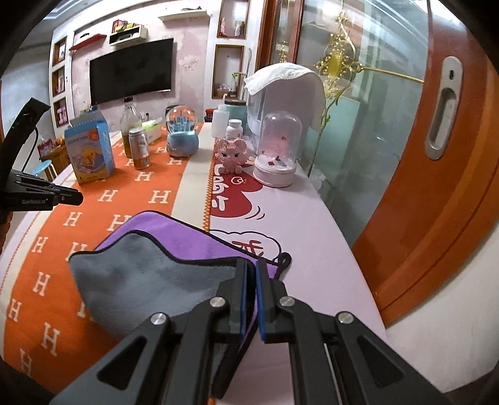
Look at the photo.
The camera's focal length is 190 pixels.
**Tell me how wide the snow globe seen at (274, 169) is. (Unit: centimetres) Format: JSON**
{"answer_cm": 9.4}

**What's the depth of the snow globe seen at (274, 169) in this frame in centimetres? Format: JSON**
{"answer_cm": 42.7}

